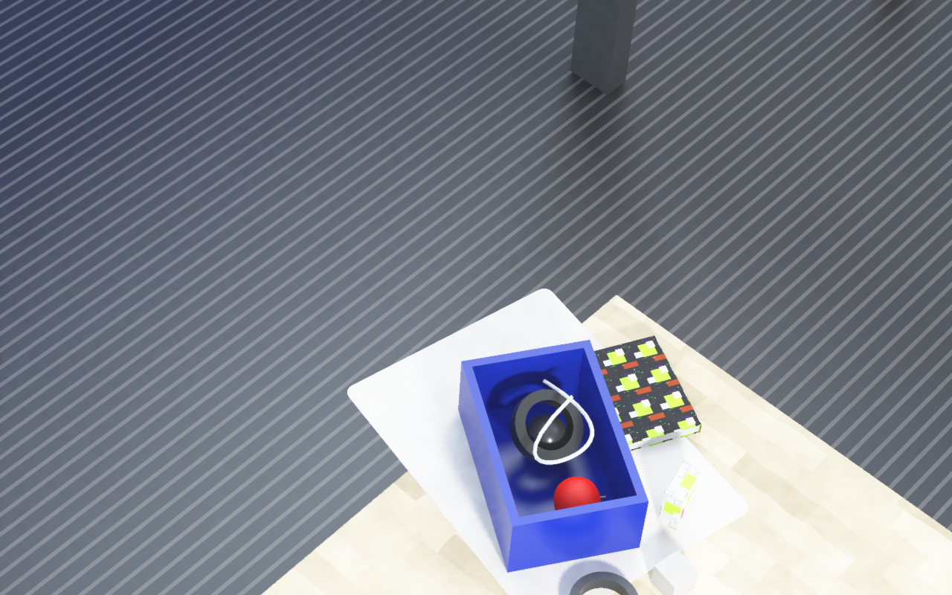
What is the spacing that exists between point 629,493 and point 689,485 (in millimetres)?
93

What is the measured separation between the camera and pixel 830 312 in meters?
4.190

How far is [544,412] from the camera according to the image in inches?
118.35

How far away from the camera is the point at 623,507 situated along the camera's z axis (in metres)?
2.763

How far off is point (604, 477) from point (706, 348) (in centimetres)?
122.3

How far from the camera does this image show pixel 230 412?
12.941 feet

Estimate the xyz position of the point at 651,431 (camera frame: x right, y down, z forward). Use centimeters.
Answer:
(26.7, 20.3, 297.1)

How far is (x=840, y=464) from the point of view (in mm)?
2974

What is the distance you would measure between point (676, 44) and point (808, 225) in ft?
2.074

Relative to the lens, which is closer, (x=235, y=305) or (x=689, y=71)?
(x=235, y=305)

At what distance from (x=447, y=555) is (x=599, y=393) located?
0.328 metres

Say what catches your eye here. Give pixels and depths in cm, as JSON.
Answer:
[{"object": "book", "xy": [646, 393], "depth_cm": 301.7}]

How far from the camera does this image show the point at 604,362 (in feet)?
10.014

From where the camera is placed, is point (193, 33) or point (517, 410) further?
point (193, 33)

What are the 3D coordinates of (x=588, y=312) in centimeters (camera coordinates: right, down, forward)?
(23.9, 3.1, 415.8)

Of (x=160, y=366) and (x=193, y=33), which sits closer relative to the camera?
(x=160, y=366)

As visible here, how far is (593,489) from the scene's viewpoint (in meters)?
2.839

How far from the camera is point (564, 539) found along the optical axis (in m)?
2.790
